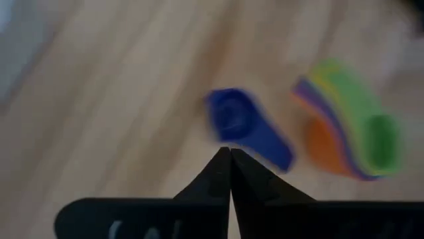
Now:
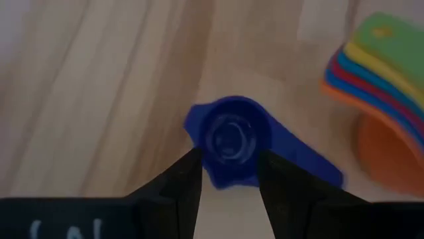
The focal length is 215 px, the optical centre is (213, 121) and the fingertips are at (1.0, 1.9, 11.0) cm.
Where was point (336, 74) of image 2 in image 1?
[302, 87]
